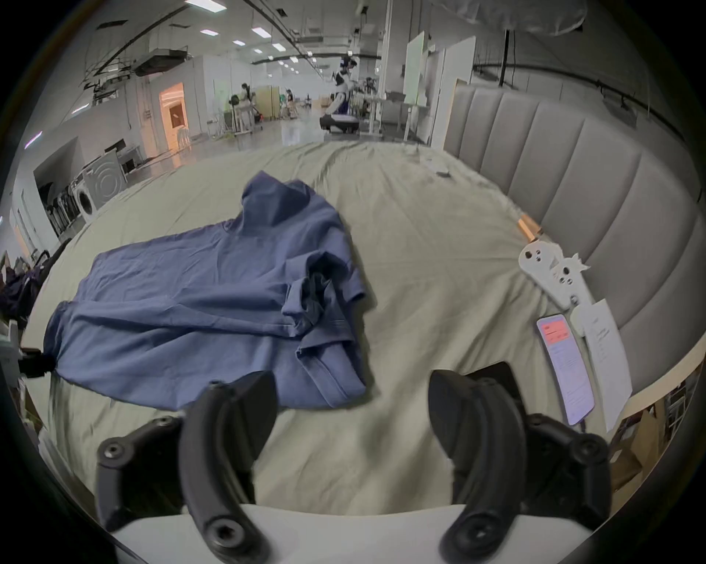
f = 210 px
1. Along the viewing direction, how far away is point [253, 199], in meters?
0.309 m.
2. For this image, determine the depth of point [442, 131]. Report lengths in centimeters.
217.2 cm.
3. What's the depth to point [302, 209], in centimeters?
33.4 cm.
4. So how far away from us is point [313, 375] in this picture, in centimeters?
16.6 cm.
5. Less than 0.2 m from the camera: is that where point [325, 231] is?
No.
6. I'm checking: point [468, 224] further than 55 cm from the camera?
No.
